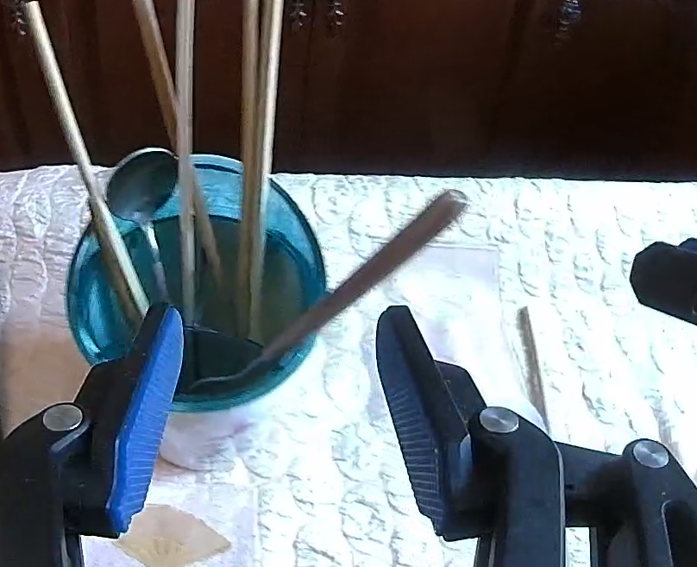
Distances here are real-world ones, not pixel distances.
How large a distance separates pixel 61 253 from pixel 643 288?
34.7 cm

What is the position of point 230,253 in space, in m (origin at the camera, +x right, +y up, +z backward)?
(-0.061, 0.015, -0.274)

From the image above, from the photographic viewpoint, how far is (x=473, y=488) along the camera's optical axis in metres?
0.08

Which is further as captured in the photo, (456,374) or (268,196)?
(268,196)

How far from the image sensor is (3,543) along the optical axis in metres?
0.05

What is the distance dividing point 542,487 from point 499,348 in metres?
0.33

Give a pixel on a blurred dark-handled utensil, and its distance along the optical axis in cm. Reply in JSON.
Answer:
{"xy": [352, 285], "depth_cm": 19.4}

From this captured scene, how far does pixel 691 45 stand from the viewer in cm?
83.6

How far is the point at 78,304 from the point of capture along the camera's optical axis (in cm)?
21.7

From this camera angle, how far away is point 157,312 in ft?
0.37

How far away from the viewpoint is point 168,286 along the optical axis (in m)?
0.27

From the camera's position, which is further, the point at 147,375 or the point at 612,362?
the point at 612,362

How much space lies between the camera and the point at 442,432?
85mm

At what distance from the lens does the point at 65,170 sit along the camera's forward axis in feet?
1.19

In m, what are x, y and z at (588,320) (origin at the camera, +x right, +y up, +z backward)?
(0.201, -0.037, -0.415)

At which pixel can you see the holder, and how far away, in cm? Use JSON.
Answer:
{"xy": [197, 267], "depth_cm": 27.1}

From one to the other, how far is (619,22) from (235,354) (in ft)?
2.93

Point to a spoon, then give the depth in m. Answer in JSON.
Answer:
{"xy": [142, 186], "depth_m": 0.239}

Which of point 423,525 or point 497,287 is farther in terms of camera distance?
point 497,287

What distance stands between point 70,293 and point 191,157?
0.09 meters
